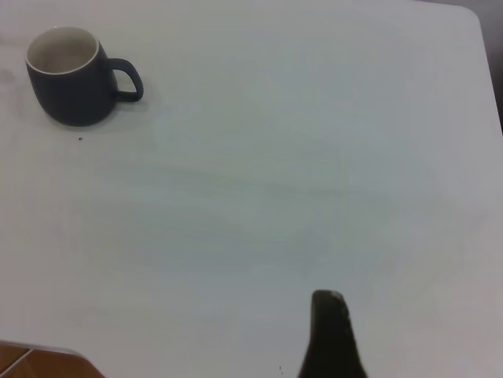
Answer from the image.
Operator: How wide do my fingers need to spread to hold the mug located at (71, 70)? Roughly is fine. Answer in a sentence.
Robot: The real-world width of the mug located at (71, 70) is close to 9 cm.
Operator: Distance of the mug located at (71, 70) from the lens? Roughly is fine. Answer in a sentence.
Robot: From the lens, the mug located at (71, 70) is about 55 cm away.
